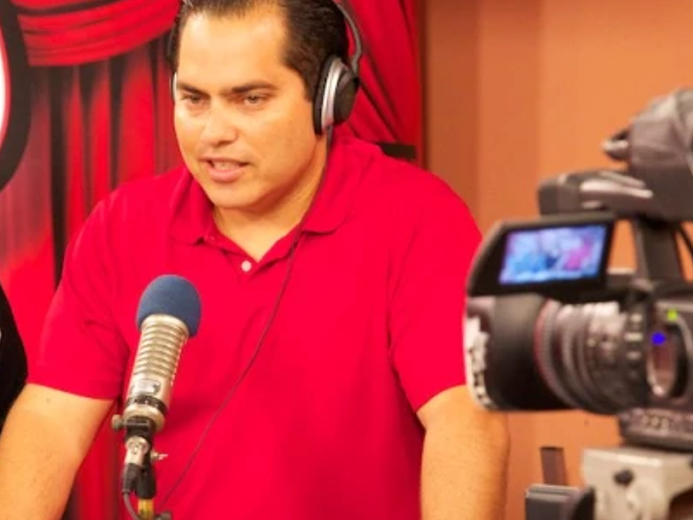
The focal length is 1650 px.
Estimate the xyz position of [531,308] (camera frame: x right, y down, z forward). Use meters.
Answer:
(0.14, 0.04, 1.27)

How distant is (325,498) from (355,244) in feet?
1.30

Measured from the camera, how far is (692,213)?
118 cm

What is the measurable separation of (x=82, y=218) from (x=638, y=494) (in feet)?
8.57

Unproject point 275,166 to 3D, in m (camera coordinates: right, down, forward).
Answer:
(-0.11, -0.14, 2.51)

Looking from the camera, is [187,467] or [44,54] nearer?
[187,467]

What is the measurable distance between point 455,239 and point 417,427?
30 cm

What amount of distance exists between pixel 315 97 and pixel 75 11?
123 centimetres

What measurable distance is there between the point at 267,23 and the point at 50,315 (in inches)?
23.3

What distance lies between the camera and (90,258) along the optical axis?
8.63 ft

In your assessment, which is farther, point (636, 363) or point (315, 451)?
point (315, 451)

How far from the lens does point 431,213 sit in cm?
259

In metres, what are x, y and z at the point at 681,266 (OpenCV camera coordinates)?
(0.25, 0.01, 1.23)

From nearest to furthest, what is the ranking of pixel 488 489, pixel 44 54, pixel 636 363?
pixel 636 363
pixel 488 489
pixel 44 54

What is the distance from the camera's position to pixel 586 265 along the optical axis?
4.06 ft

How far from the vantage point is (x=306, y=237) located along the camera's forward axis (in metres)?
2.59

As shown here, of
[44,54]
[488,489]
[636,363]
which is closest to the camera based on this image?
[636,363]

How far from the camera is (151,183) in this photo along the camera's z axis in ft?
8.91

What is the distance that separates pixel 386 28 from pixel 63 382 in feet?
5.16

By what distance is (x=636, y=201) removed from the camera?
1220 millimetres

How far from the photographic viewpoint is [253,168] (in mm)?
2492

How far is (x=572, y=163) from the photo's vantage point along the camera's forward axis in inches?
163
